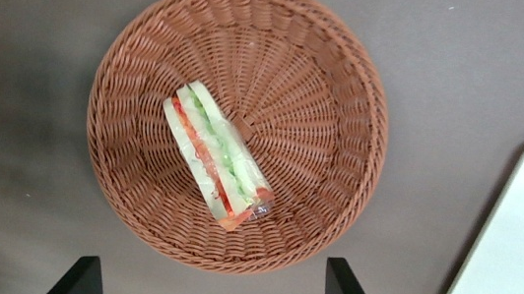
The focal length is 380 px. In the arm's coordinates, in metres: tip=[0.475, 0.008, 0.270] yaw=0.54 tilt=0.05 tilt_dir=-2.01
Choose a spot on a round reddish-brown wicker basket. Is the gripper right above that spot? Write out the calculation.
Round reddish-brown wicker basket: at (321, 77)
Going straight down, the gripper lands at: (237, 163)
Error right in the picture ≈ 0.084 m
Error up in the picture ≈ 0.070 m
Picture right, in the arm's axes = (cos(yaw), sin(yaw)) = (cos(0.54), sin(0.54)) = (0.858, 0.514)
Picture up, in the arm's axes = (-sin(yaw), cos(yaw)) = (-0.514, 0.858)
Move = error right × picture right + error up × picture up = 0.084 × (0.858, 0.514) + 0.070 × (-0.514, 0.858) = (0.036, 0.103) m
New position = tip + move = (0.475, 0.008) + (0.036, 0.103) = (0.511, 0.111) m
Length of the move = √(0.036² + 0.103²) = 0.109 m
Lined up (within 0.02 m)? 0.109 ≥ 0.02, so no
